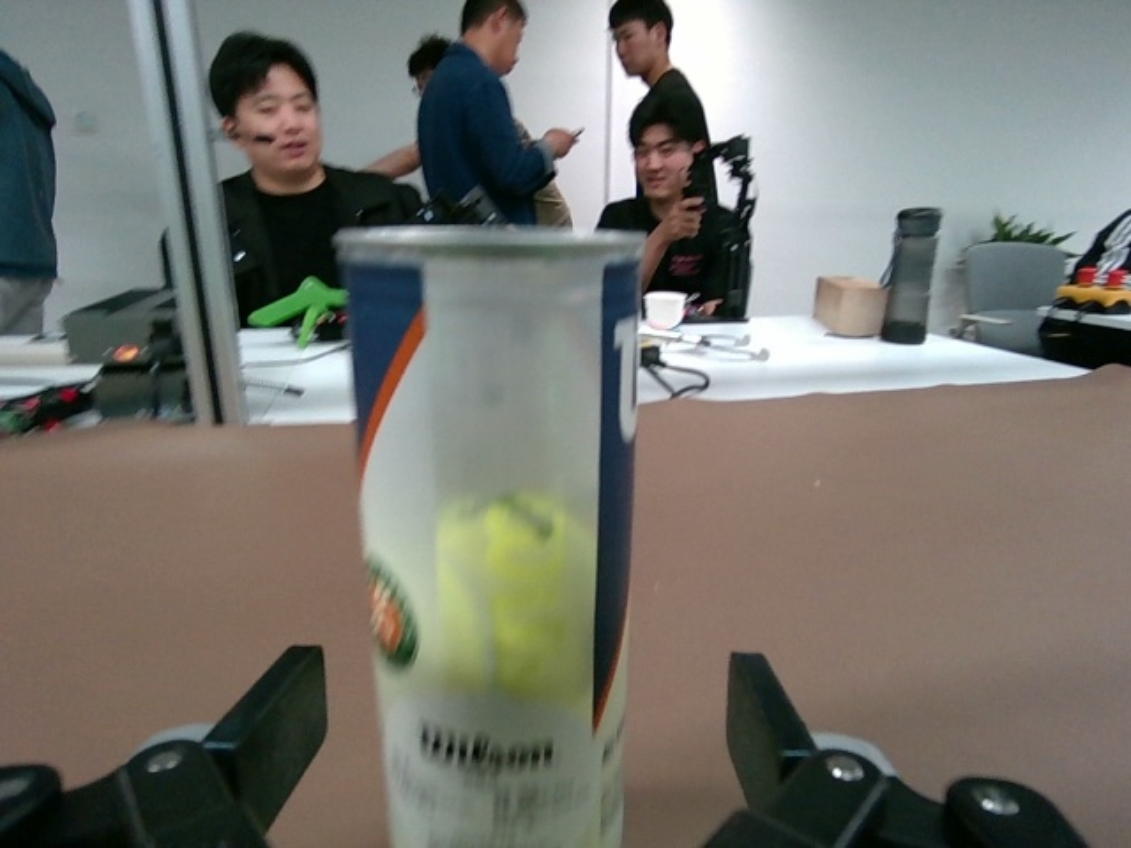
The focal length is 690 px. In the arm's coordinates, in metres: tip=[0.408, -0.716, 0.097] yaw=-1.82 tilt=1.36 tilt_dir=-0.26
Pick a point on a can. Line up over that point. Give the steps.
Can: pixel (497, 550)
Where the gripper would land: (527, 690)
Gap right in the picture ~ -0.007 m
Gap up in the picture ~ 0.002 m
Picture right, in the arm's axes = (cos(yaw), sin(yaw)) = (cos(-1.82), sin(-1.82)) = (-0.247, -0.969)
Picture up, in the arm's axes = (-sin(yaw), cos(yaw)) = (0.969, -0.247)
Move = gap right * picture right + gap up * picture up = -0.007 * (-0.247, -0.969) + 0.002 * (0.969, -0.247) = (0.004, 0.006) m
Target = tip + move = (0.408, -0.716) + (0.004, 0.006) = (0.412, -0.710) m
Length of the move = sqrt(0.004**2 + 0.006**2) = 0.007 m
Lined up already (within 0.02 m)? 0.007 < 0.02, so yes
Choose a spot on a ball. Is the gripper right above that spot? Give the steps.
Ball: pixel (504, 592)
Where the gripper would land: (527, 690)
Gap right in the picture ~ -0.006 m
Gap up in the picture ~ 0.003 m
Picture right, in the arm's axes = (cos(yaw), sin(yaw)) = (cos(-1.82), sin(-1.82)) = (-0.247, -0.969)
Picture up, in the arm's axes = (-sin(yaw), cos(yaw)) = (0.969, -0.247)
Move = gap right * picture right + gap up * picture up = -0.006 * (-0.247, -0.969) + 0.003 * (0.969, -0.247) = (0.004, 0.005) m
Target = tip + move = (0.408, -0.716) + (0.004, 0.005) = (0.412, -0.711) m
Length of the move = sqrt(0.004**2 + 0.005**2) = 0.006 m
Lined up (within 0.02 m)? 0.006 < 0.02, so yes
